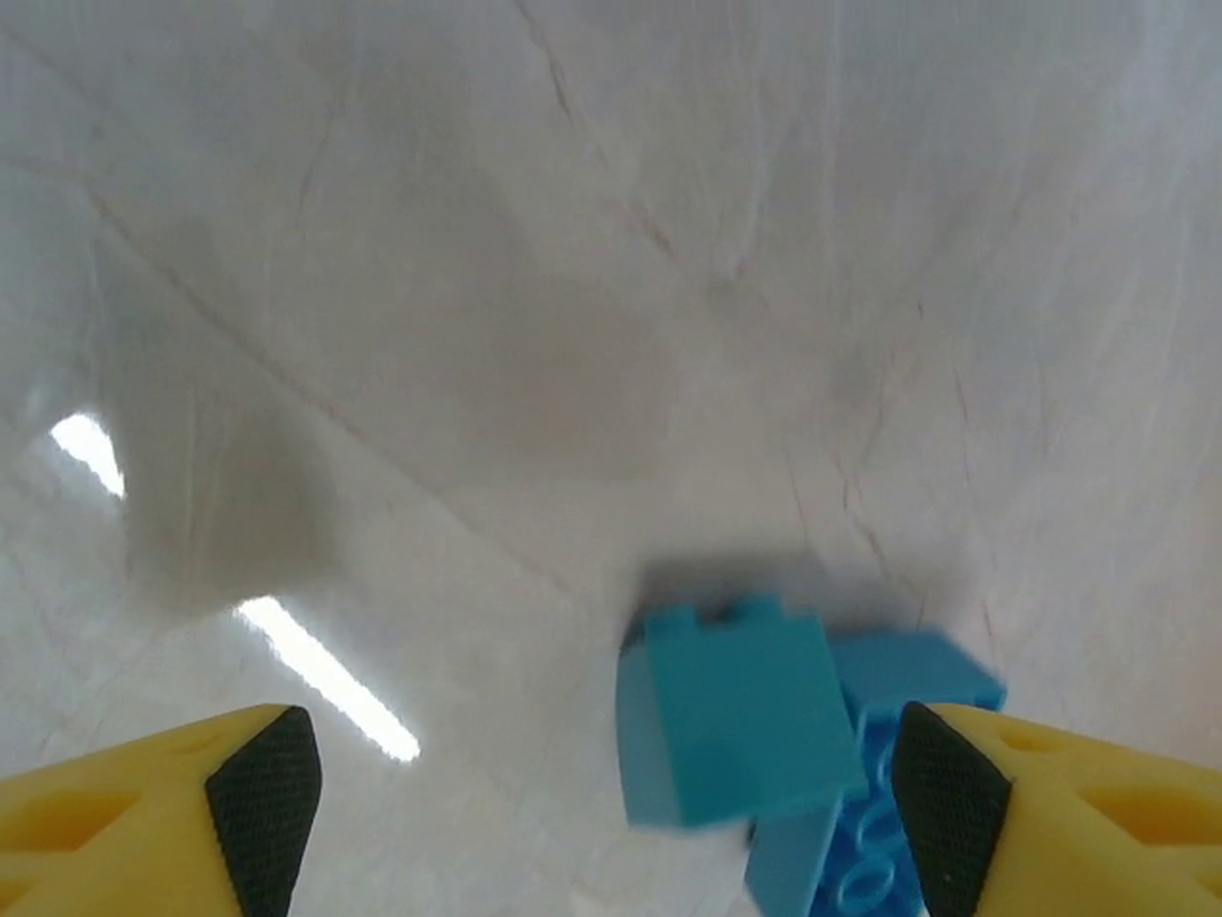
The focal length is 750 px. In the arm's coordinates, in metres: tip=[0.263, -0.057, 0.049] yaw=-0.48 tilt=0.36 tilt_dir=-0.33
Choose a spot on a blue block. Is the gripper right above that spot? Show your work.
Blue block: at (737, 711)
Spot straight below the gripper: (533, 602)
Offset right in the picture ≈ 0.027 m
Offset up in the picture ≈ -0.014 m
Picture right, in the arm's axes = (cos(yaw), sin(yaw)) = (cos(-0.48), sin(-0.48)) = (0.887, -0.462)
Picture up, in the arm's axes = (-sin(yaw), cos(yaw)) = (0.462, 0.887)
Move = offset right * picture right + offset up * picture up = 0.027 * (0.887, -0.462) + (-0.014) * (0.462, 0.887) = (0.017, -0.025) m
Goal = tip + move = (0.263, -0.057) + (0.017, -0.025) = (0.280, -0.082) m
Distance to move = sqrt(0.017^2 + (-0.025)^2) = 0.030 m
Lined up (within 0.02 m)? 0.030 >= 0.02, so no
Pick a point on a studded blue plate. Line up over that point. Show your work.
Studded blue plate: at (865, 883)
Spot straight below the gripper: (533, 602)
Offset right in the picture ≈ 0.060 m
Offset up in the picture ≈ -0.067 m
Picture right, in the arm's axes = (cos(yaw), sin(yaw)) = (cos(-0.48), sin(-0.48)) = (0.887, -0.462)
Picture up, in the arm's axes = (-sin(yaw), cos(yaw)) = (0.462, 0.887)
Move = offset right * picture right + offset up * picture up = 0.060 * (0.887, -0.462) + (-0.067) * (0.462, 0.887) = (0.022, -0.087) m
Goal = tip + move = (0.263, -0.057) + (0.022, -0.087) = (0.285, -0.144) m
Distance to move = sqrt(0.022^2 + (-0.087)^2) = 0.090 m
Lined up to begin with (within 0.02 m)? 0.090 >= 0.02, so no
